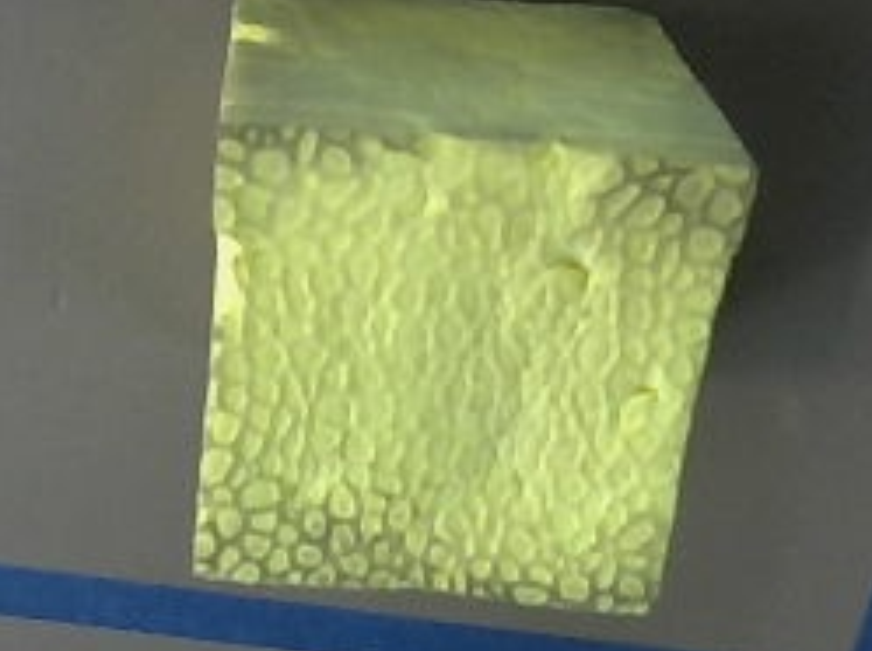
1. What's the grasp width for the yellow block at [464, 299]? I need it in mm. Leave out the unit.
56
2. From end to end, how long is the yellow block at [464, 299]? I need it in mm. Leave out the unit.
81
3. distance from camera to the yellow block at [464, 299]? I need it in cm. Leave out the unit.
18.1
